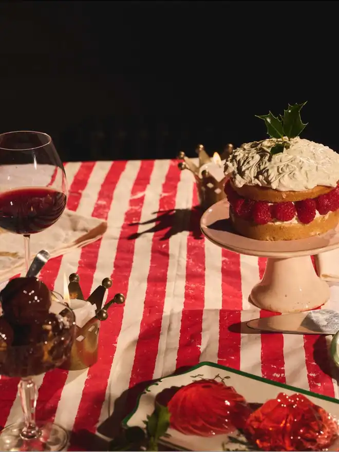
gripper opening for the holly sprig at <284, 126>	7.1 cm.
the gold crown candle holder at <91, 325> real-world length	10.2 cm.
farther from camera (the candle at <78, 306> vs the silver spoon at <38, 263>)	The candle.
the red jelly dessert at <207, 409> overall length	7.8 cm.
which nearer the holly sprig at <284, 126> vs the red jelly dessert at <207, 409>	The red jelly dessert.
